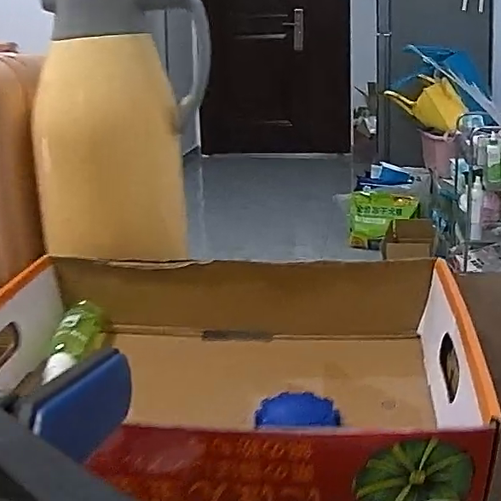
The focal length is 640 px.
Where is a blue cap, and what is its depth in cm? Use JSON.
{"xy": [291, 408], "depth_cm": 37.9}
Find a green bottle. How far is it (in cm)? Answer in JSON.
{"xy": [73, 331], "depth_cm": 44.9}
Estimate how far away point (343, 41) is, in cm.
458.6
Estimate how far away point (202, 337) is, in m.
0.507
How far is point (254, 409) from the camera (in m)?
0.412
